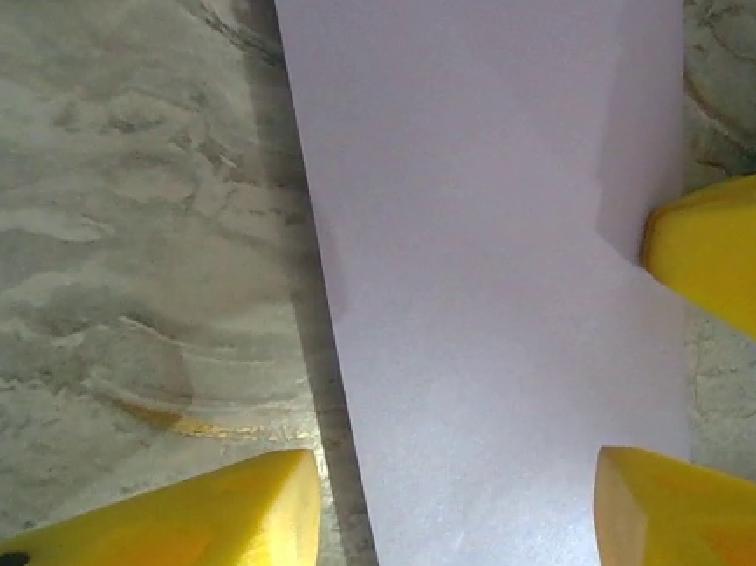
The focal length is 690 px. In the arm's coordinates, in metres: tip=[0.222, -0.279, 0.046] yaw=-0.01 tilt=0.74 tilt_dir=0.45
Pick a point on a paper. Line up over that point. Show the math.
Paper: pixel (472, 159)
Spot straight below the gripper: (338, 414)
Offset right in the picture ~ 0.028 m
Offset up in the picture ~ 0.043 m
Picture right, in the arm's axes = (cos(yaw), sin(yaw)) = (cos(-0.01), sin(-0.01)) = (1.000, -0.010)
Picture up, in the arm's axes = (-sin(yaw), cos(yaw)) = (0.010, 1.000)
Move = offset right * picture right + offset up * picture up = 0.028 * (1.000, -0.010) + 0.043 * (0.010, 1.000) = (0.028, 0.043) m
Goal = tip + move = (0.222, -0.279) + (0.028, 0.043) = (0.250, -0.236) m
Length of the move = sqrt(0.028**2 + 0.043**2) = 0.051 m
Lined up before moving (within 0.02 m)? 0.051 >= 0.02, so no
